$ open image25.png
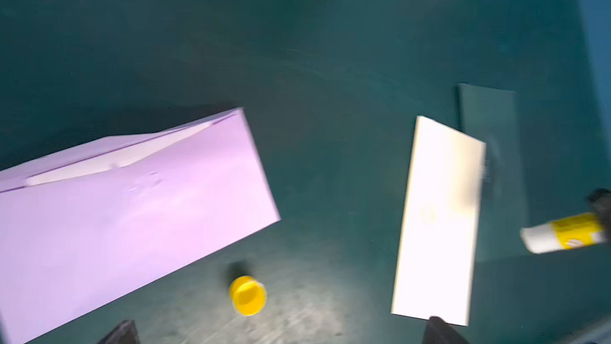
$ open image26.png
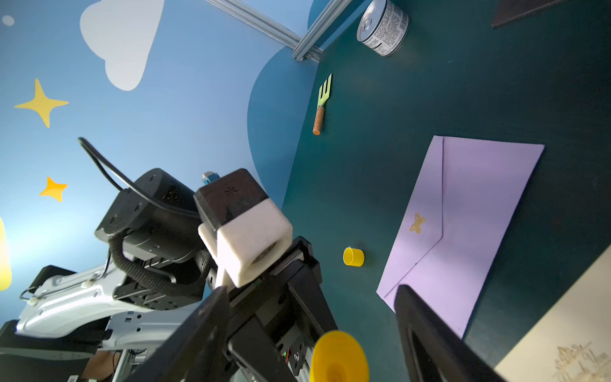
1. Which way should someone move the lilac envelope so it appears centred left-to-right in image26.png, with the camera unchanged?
left
